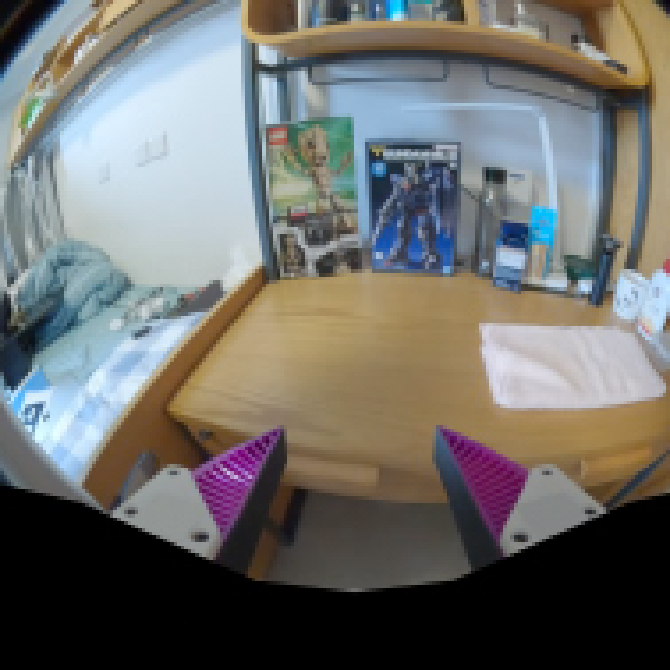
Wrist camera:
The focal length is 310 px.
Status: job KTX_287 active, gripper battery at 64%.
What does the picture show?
A gripper faces a wooden desk holding a pale cloth, two upright boxes and various small items, with an unmade bed to the left.
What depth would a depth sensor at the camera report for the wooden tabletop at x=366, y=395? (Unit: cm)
41.1
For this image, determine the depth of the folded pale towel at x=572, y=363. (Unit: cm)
38.5
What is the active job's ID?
KTX_287
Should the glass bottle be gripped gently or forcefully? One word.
Gently
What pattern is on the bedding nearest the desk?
Blue and white checks
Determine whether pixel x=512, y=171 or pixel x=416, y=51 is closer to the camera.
pixel x=416, y=51
